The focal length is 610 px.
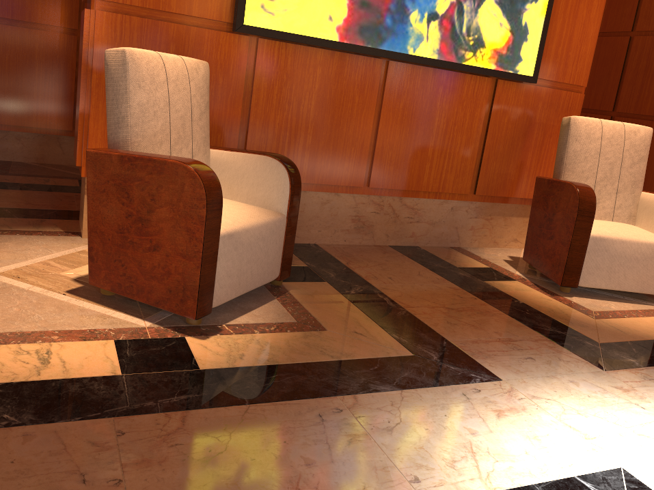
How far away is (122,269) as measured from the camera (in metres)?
2.28

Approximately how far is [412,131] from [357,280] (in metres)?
1.11

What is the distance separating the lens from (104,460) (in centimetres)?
143

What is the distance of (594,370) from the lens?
2380 millimetres

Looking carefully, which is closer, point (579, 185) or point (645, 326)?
point (645, 326)

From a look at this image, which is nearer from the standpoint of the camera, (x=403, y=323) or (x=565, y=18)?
(x=403, y=323)

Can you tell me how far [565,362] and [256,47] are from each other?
2120 mm

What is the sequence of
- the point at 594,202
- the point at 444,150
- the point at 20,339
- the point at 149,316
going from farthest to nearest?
1. the point at 444,150
2. the point at 594,202
3. the point at 149,316
4. the point at 20,339

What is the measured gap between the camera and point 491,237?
4.19 m

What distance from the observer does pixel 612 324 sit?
9.71 ft

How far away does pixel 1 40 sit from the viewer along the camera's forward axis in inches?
177

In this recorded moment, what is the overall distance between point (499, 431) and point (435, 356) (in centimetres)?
49

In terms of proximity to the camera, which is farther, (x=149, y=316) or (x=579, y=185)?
(x=579, y=185)

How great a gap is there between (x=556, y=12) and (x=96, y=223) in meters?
3.14

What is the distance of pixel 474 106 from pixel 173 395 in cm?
277

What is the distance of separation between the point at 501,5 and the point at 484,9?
13 centimetres

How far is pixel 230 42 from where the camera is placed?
3.06m

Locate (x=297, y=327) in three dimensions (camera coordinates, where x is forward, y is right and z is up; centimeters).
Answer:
(236, -11, -32)

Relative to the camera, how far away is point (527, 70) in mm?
3790

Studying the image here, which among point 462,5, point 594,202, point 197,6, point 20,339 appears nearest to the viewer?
point 20,339

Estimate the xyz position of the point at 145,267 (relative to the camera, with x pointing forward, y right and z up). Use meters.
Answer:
(2.23, -0.67, -0.08)

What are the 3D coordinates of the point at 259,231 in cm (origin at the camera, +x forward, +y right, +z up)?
(245, -27, 6)

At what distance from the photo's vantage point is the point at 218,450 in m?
1.54
